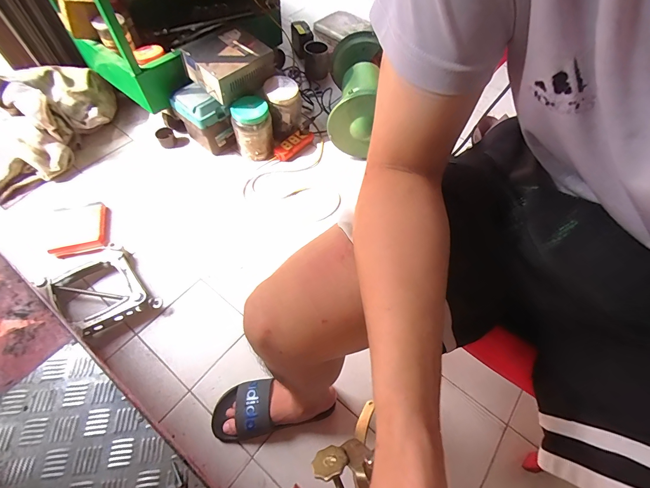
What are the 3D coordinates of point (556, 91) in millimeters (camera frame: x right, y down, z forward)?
(140, -92, 194)

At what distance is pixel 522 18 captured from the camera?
0.654ft

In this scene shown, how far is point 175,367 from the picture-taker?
2.382ft

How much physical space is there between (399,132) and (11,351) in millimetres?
734

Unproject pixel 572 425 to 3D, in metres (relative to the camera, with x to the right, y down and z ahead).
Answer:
(0.272, 0.199, 0.353)

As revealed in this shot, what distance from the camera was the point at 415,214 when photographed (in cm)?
27.2

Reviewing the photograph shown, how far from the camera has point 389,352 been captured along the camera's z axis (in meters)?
0.218

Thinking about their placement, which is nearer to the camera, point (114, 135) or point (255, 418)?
point (255, 418)

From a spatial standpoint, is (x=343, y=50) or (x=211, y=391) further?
(x=343, y=50)

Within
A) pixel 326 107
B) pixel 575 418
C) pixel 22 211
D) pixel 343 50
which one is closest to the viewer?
pixel 575 418

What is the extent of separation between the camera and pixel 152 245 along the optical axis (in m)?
0.884

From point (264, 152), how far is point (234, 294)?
47.8cm

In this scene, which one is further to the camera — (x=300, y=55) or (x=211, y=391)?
(x=300, y=55)

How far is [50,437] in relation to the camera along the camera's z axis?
50.5cm

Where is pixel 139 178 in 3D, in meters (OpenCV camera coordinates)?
(-0.584, -0.207, 1.008)

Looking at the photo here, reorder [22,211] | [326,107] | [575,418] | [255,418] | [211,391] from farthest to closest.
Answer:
1. [326,107]
2. [22,211]
3. [211,391]
4. [255,418]
5. [575,418]

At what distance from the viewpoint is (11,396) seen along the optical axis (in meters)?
0.526

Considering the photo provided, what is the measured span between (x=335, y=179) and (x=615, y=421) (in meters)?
0.852

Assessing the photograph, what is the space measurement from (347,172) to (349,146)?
86mm

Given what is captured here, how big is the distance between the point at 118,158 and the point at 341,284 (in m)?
1.046

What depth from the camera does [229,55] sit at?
0.888m

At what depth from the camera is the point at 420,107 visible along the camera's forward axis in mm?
244

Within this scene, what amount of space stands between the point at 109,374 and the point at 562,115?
699 millimetres
